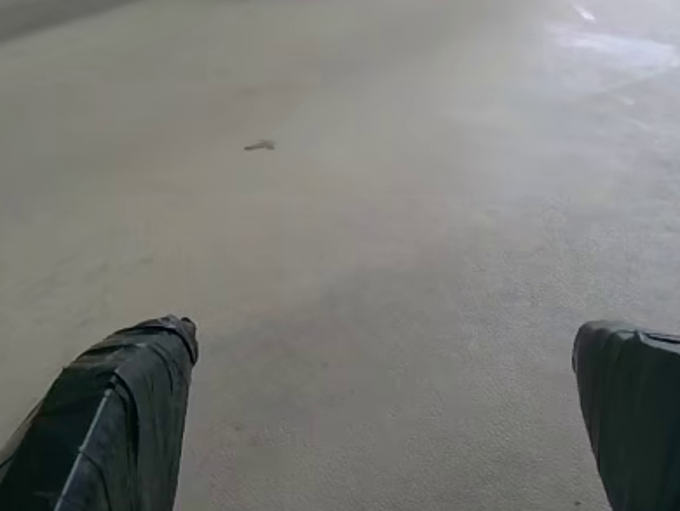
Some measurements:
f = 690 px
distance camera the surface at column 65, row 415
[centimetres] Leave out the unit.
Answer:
6.5
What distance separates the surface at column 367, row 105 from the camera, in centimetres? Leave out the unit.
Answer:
22.3
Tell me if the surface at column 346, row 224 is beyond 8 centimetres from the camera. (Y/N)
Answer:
Y
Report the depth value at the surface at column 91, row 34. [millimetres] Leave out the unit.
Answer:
277
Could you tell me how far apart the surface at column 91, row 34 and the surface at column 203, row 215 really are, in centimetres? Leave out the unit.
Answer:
13.7
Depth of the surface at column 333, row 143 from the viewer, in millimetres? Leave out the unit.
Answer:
208
